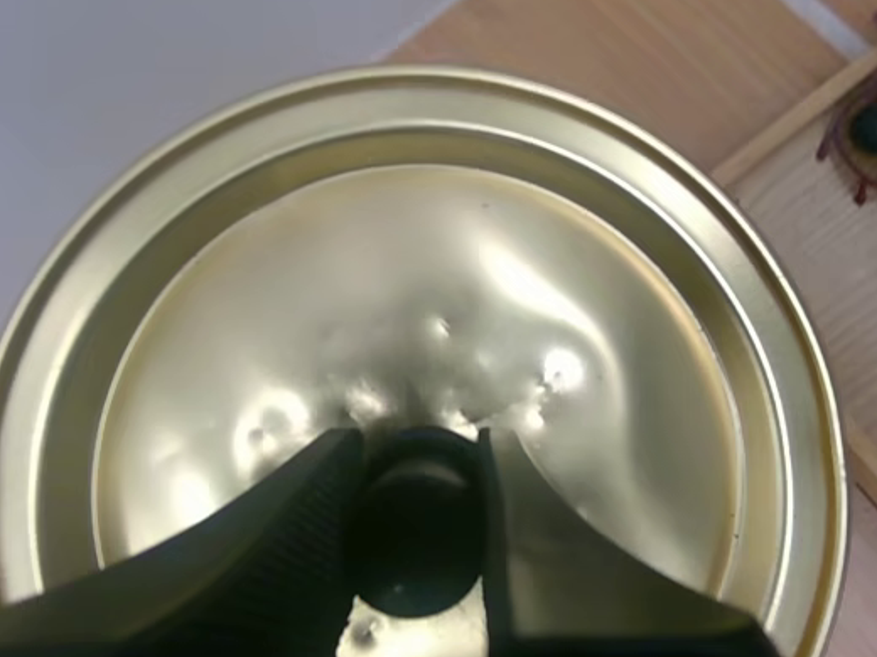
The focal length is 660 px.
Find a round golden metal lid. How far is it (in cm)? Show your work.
Position in the image: (387, 248)
Edges: (13, 320), (833, 394)
Apparent span = √((833 - 13)² + (394 - 320)²) = 823 px
Actual span ≈ 16.4 cm
Depth = focal length · actual span / apparent span = 660 · 16.4 / 823 = 13.2 cm
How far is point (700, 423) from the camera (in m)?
0.141
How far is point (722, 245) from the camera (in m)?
0.132
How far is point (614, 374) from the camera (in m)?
0.142
